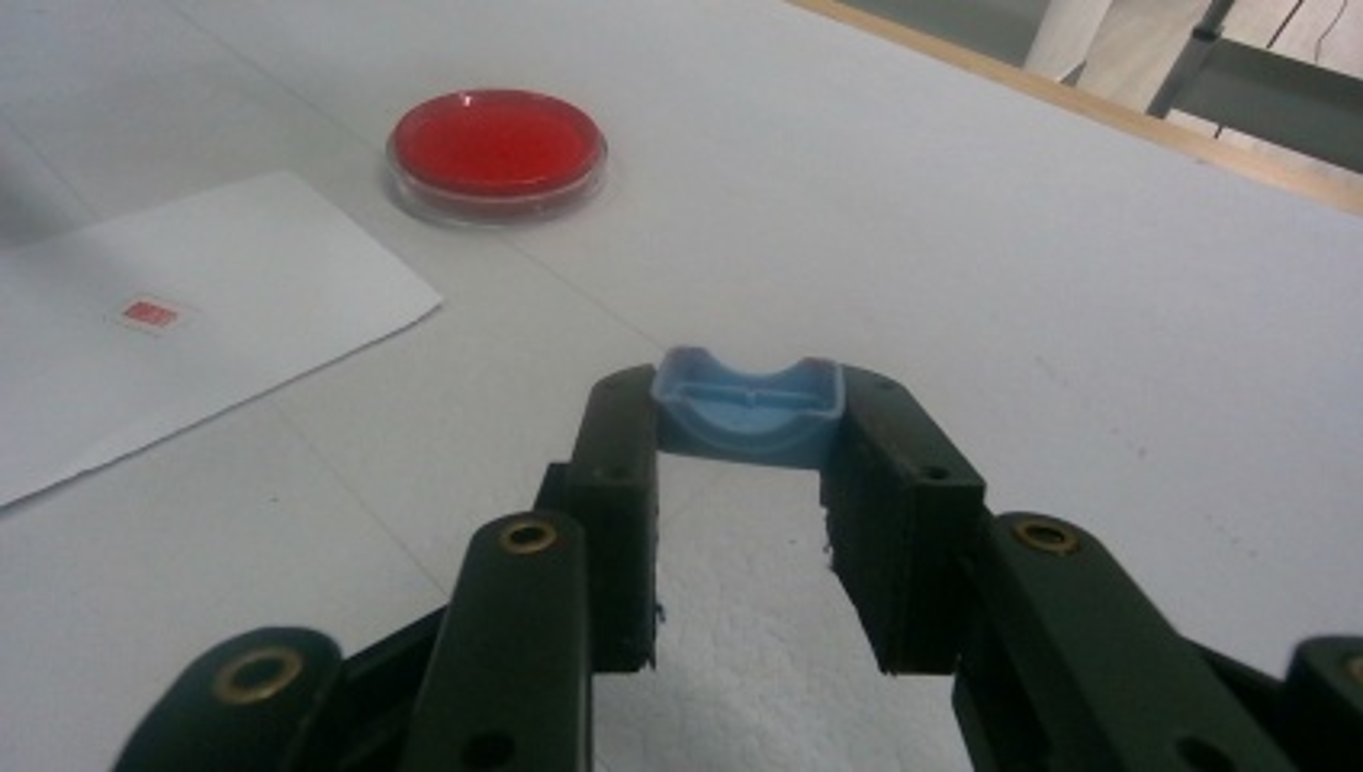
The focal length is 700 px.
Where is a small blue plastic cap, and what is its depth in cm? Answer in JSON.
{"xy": [747, 400], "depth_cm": 8.3}
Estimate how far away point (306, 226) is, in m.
0.233
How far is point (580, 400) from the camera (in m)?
0.193
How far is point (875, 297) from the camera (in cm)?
23.9
